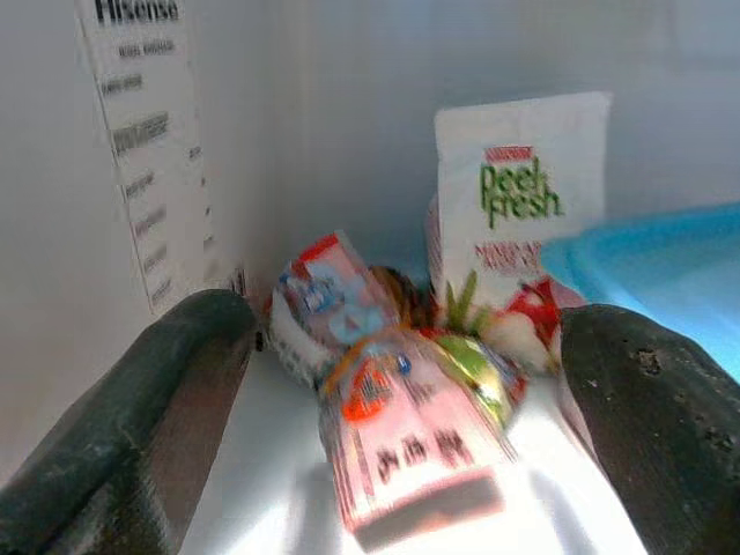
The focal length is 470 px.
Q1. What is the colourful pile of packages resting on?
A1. The colourful packages are resting on a white surface.

Q2. Tell me the distance from the viewpoint to the surface at (466, 273). In m, please. Tell me briefly.
A2. Estimated at 0.189 metres.

Q3. Tell me the distance from the viewpoint to the surface at (673, 387). In m, please. Tell me briefly.
A3. The camera is 0.066 metres from the surface at (673, 387).

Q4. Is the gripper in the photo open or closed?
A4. It is open.

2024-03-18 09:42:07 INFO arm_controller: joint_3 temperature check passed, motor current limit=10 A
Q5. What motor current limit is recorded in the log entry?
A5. The recorded motor current limit is 10 A.

Q6. From where this photo was taken, how far away is the upright white salad bag @ (519, 195) in m? Tell me briefly.
A6. Its depth is about 0.182 metres.

Q7. How distant is the upright white salad bag @ (519, 195) from the surface at (323, 406) in m? Tell me briefly.
A7. My estimate is 0.111 metres.

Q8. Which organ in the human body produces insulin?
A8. Insulin is produced by the pancreas.

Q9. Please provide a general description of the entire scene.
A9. The photo shows a pale interior, apparently that of a refrigerator, with a printed Hisense label on the left wall. Several colourful packages lie on a white surface near an upright white package marked Peel Fresh, and a light blue object is visible at the right. Two dark gripper fingers extend into view from the lower left and lower right.

